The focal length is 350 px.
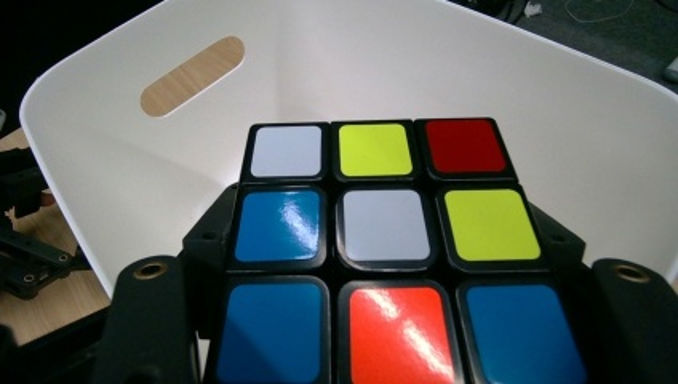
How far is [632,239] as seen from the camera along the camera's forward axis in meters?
0.133

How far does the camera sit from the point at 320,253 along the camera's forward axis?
0.225 feet

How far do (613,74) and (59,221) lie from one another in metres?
0.406

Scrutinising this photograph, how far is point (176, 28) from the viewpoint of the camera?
0.703 ft

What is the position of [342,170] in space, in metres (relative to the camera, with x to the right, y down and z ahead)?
(0.001, -0.005, 0.081)

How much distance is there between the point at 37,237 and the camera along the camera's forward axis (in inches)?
11.98

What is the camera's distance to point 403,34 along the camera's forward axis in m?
0.197

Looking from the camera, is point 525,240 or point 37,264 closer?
point 525,240

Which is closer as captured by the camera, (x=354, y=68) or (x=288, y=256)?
(x=288, y=256)

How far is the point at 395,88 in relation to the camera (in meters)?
0.232

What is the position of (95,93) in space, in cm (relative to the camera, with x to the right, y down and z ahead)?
(-14.1, -5.7, 20.1)

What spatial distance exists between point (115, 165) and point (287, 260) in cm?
20.3

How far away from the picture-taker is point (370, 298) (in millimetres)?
63

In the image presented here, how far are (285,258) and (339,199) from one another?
1.8 centimetres

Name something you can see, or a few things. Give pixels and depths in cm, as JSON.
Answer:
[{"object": "colour-tiled cube", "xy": [384, 256], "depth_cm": 6.8}]

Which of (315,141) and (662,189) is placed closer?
(315,141)

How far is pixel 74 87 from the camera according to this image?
19.0cm

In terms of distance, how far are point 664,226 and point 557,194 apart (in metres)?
0.069
